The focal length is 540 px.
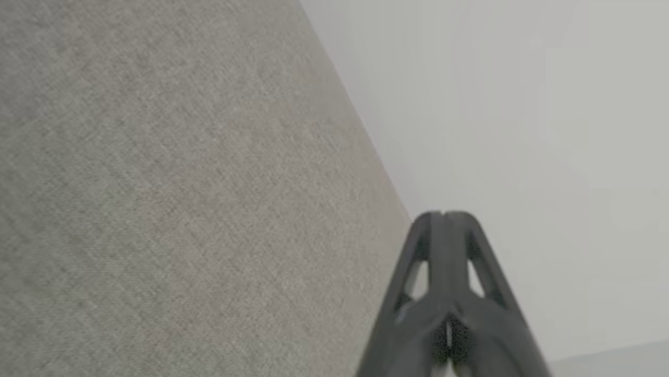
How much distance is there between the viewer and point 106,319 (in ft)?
0.625

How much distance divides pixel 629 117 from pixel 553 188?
0.131 metres

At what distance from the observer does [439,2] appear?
53.9cm

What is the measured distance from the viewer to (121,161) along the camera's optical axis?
0.208m

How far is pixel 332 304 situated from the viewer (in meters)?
0.294

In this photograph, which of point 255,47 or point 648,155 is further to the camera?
point 648,155

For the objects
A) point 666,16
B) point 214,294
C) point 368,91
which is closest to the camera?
point 214,294

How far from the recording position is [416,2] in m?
0.546

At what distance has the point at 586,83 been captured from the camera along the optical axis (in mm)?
540

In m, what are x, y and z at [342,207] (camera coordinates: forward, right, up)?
(0.326, 0.005, -0.010)

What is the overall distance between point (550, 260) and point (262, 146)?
55.7 centimetres

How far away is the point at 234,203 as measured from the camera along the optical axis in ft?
0.819

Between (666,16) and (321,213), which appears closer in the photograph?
(321,213)

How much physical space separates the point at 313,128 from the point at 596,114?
0.386m

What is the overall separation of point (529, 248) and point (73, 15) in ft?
2.063

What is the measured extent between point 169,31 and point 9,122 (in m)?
0.084

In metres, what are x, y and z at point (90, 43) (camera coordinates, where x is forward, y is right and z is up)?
(0.209, -0.087, 0.053)

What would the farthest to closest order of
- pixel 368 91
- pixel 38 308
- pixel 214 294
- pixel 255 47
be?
pixel 368 91 > pixel 255 47 > pixel 214 294 > pixel 38 308

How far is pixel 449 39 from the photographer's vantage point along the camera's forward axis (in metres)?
0.560

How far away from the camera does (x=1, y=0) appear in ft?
0.607

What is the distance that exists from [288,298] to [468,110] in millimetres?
407

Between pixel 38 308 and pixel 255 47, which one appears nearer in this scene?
pixel 38 308

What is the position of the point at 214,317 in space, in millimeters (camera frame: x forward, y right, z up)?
(227, -45, -49)
